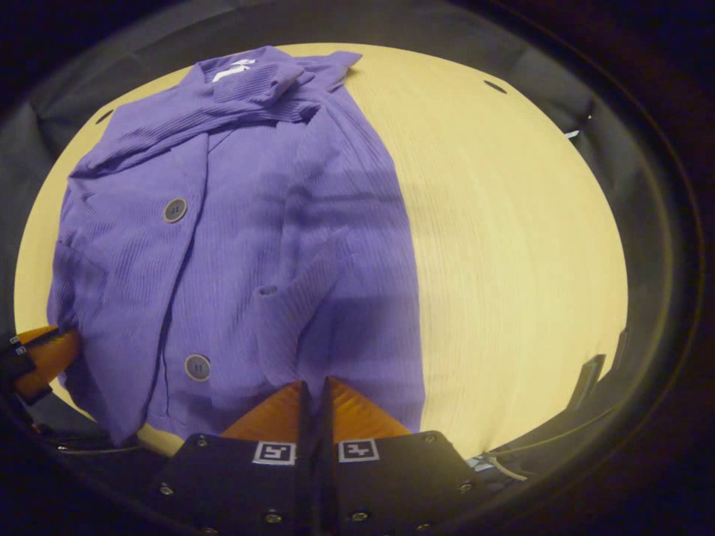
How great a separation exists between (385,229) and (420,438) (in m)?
0.130

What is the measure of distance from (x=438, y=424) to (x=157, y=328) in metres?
0.216

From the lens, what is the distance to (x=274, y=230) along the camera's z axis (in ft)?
0.454

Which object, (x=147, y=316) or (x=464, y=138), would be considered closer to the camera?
(x=147, y=316)

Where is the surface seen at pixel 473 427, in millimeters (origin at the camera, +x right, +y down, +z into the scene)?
(102, 140, 133)

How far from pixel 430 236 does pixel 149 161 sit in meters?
0.273

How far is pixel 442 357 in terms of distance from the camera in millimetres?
144

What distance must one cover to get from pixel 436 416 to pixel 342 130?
0.254 metres

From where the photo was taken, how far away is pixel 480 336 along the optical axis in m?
0.150

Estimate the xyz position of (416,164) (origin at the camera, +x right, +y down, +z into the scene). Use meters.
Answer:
(0.053, -0.097, 0.180)

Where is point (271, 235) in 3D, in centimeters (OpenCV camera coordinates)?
(-5.2, -2.3, 13.7)

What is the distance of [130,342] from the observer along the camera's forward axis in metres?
0.109

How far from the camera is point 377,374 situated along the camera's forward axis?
129 mm

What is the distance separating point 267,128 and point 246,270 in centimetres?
14.9

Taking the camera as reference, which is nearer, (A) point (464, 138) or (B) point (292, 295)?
(B) point (292, 295)

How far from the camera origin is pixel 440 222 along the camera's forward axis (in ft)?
0.548

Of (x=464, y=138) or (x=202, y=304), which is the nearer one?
(x=202, y=304)

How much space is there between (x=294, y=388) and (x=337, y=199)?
0.135m

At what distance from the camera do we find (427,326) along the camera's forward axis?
0.147 m

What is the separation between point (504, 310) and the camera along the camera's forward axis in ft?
0.514

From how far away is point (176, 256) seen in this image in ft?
0.423
